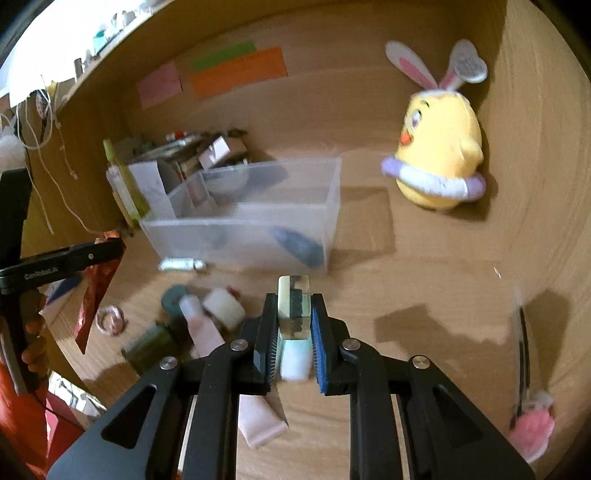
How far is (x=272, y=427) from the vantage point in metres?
0.128

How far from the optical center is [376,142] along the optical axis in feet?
1.223

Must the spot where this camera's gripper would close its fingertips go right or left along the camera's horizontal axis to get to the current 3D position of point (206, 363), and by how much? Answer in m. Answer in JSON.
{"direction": "left", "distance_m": 0.028}

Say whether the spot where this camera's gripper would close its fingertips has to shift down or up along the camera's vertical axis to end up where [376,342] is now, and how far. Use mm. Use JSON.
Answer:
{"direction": "down", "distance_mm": 46}

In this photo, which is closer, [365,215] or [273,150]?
[365,215]

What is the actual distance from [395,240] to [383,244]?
0.018m

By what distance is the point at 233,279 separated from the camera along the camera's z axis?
26.4 centimetres

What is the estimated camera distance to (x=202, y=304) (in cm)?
19.7

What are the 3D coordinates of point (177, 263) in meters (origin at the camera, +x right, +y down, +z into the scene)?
(-0.159, 0.025, 0.290)

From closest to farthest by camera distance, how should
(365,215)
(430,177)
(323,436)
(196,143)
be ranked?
(323,436) < (430,177) < (365,215) < (196,143)

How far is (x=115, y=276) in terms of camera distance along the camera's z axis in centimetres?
31.4

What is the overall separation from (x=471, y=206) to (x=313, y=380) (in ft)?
1.140

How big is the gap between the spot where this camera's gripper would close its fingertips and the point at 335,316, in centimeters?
8.8

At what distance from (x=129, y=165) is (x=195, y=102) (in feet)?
0.643

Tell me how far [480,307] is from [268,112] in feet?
1.491

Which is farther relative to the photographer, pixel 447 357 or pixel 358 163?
pixel 358 163

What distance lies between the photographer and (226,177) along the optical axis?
37.5 cm

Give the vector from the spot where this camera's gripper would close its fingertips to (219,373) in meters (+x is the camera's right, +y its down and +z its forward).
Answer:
(-0.023, 0.002, -0.071)

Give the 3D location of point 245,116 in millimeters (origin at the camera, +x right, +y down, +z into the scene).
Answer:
(-92, -260, 400)

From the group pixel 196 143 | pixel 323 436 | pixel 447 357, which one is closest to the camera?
pixel 323 436

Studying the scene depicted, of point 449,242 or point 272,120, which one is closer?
point 449,242

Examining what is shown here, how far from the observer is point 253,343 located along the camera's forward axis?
78mm

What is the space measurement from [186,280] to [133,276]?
125mm

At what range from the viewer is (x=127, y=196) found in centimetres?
38.3

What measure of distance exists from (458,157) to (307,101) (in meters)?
0.277

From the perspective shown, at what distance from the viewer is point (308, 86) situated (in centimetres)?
33.5

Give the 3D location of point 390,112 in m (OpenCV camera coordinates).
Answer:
(0.176, -0.235, 0.325)
